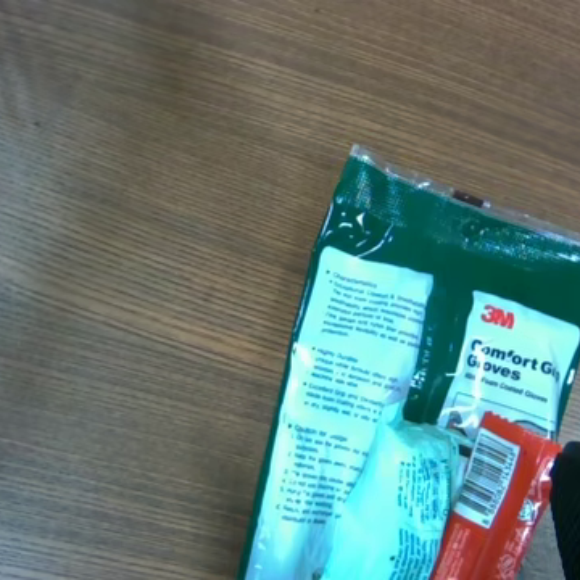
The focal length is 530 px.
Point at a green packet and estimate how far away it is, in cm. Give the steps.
Position in the image: (445, 314)
Opposite edges: (287, 358), (558, 426)
Span in the image = √((558 - 287)² + (426 - 358)²) = 279 px
Real span ≈ 12.7 cm
Depth = focal length · real span / span in the image = 530 · 12.7 / 279 = 24.1 cm
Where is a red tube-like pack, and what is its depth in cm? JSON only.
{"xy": [506, 490], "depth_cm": 18.8}
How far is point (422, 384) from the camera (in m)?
0.23
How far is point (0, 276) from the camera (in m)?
0.22
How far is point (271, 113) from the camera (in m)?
0.24
